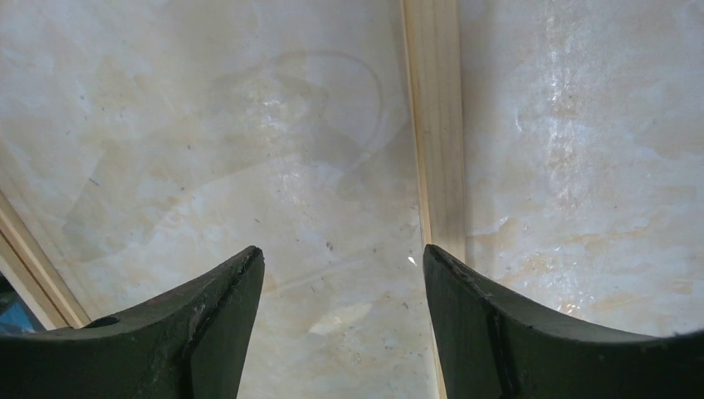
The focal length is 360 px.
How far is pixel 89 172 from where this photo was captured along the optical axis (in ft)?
0.728

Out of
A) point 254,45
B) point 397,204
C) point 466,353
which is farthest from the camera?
point 397,204

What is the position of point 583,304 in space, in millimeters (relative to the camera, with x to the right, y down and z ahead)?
(116, 52, 179)

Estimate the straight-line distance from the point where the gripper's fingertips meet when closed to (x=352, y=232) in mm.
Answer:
44

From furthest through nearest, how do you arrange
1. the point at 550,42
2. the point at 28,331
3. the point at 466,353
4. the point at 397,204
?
the point at 28,331 → the point at 397,204 → the point at 550,42 → the point at 466,353

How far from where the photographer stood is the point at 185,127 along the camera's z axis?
0.188 meters

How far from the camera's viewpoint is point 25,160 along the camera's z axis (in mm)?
232

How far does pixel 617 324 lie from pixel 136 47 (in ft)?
0.901

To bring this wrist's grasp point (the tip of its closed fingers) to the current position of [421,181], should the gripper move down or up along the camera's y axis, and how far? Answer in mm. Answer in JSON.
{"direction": "up", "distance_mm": 30}

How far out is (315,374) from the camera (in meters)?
0.265

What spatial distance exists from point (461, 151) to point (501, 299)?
3.26 inches

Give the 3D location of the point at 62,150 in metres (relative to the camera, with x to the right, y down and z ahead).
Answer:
(-0.179, -0.031, 0.219)

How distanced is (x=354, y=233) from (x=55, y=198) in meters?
0.211

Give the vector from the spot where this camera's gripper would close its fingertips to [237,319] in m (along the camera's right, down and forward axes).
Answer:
(-0.032, 0.017, -0.036)

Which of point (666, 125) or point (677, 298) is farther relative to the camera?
point (677, 298)

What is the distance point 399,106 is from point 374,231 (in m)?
0.067

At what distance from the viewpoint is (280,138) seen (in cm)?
17.7

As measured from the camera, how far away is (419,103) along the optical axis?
5.92 inches

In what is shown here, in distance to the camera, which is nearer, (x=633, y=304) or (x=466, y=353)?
(x=466, y=353)

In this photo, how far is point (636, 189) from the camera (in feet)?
0.479

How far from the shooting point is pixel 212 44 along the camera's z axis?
0.532ft

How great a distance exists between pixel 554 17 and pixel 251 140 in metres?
0.139

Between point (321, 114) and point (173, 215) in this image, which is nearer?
point (321, 114)

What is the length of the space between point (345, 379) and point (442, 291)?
172 mm

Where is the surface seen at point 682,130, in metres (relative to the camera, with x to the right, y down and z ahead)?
(0.123, -0.026, 0.132)

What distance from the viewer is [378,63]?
0.486 feet

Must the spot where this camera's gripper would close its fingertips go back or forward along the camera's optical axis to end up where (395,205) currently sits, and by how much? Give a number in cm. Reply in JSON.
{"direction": "forward", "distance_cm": 2.9}
